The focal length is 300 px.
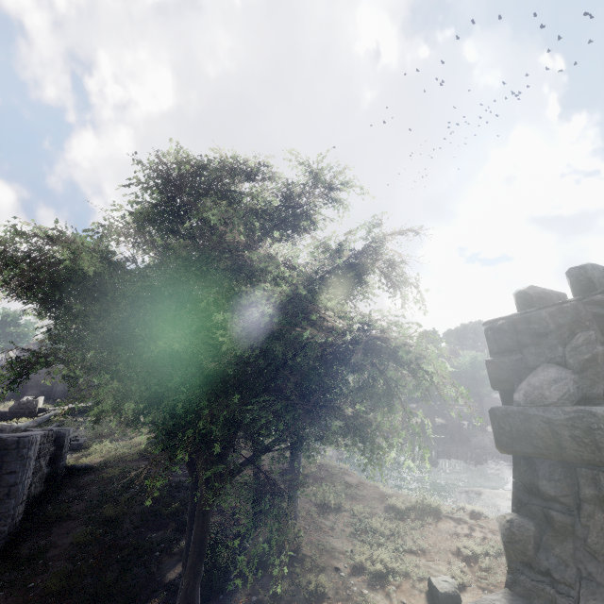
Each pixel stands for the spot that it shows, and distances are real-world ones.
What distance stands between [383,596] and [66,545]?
29.6 feet

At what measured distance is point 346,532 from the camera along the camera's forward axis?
964 cm

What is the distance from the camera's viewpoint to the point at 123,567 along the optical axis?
7.90 metres

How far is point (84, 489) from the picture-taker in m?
12.3

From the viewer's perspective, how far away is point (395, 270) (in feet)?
20.9

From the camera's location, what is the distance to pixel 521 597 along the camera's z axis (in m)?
2.07

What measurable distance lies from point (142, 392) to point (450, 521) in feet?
39.0

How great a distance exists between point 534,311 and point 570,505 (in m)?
1.64

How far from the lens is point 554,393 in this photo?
2449 millimetres

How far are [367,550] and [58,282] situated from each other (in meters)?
10.4

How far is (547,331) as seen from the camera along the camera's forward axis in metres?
2.87

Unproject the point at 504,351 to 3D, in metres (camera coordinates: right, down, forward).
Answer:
(2.16, 0.53, 3.22)

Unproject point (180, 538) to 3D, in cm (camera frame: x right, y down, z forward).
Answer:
(-363, 707, 903)

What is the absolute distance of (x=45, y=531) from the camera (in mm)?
9562

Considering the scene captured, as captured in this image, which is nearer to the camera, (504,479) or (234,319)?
(234,319)

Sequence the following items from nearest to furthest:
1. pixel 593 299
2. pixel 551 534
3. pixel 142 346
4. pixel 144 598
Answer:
pixel 551 534, pixel 593 299, pixel 142 346, pixel 144 598

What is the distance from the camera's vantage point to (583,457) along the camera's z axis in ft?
6.87

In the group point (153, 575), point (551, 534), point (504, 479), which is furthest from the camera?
point (504, 479)

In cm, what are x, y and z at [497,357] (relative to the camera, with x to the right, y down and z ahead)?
(212, 60, 327)

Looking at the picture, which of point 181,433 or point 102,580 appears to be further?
point 102,580

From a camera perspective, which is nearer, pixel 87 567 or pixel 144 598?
pixel 144 598

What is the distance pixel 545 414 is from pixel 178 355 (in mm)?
4484

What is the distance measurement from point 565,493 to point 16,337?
80.4m
